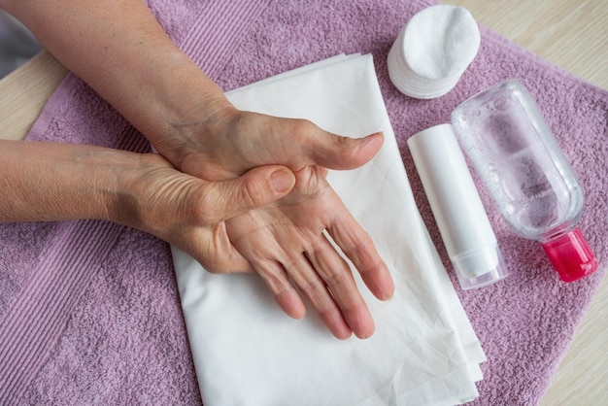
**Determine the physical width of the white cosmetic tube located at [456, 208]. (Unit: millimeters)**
Looks like 29mm.

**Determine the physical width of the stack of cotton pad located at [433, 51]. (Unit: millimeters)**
Looks like 65mm.

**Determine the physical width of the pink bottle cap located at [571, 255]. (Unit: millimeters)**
Looks like 26mm.

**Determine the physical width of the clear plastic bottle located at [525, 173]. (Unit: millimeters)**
Looks like 52mm.

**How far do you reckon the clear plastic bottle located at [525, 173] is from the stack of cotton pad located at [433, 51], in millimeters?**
Around 97mm.

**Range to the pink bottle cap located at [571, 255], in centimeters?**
Estimated at 45.8cm.

